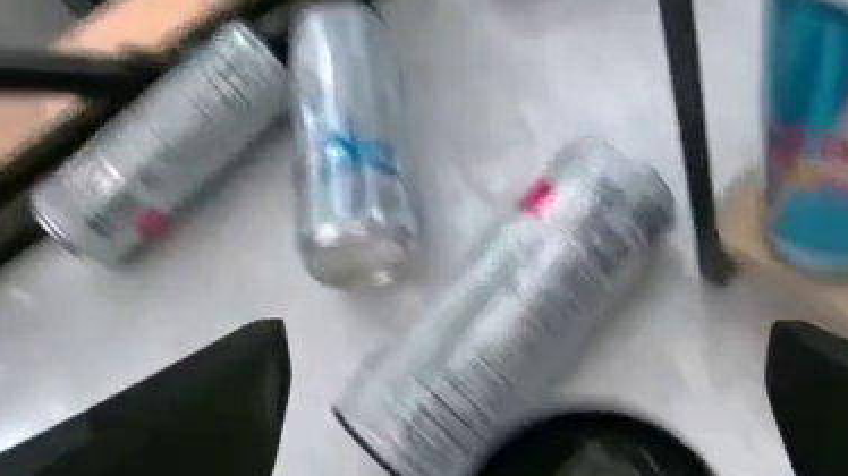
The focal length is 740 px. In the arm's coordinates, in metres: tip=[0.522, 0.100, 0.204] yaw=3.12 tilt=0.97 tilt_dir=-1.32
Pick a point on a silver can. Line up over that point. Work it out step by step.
Silver can: at (357, 207)
Going straight down, the gripper lands at: (607, 450)
Offset right in the picture: about -0.116 m
Offset up in the picture: about 0.143 m
Picture right, in the arm's axes = (cos(yaw), sin(yaw)) = (cos(3.12), sin(3.12)) = (-1.000, 0.022)
Picture up, in the arm's axes = (-sin(yaw), cos(yaw)) = (-0.022, -1.000)
Move = offset right * picture right + offset up * picture up = -0.116 * (-1.000, 0.022) + 0.143 * (-0.022, -1.000) = (0.113, -0.146) m
Target = tip + move = (0.522, 0.100) + (0.113, -0.146) = (0.635, -0.046) m
Length of the move = sqrt(0.113^2 + (-0.146)^2) = 0.185 m
Already lined up (within 0.02 m)? 0.185 >= 0.02, so no
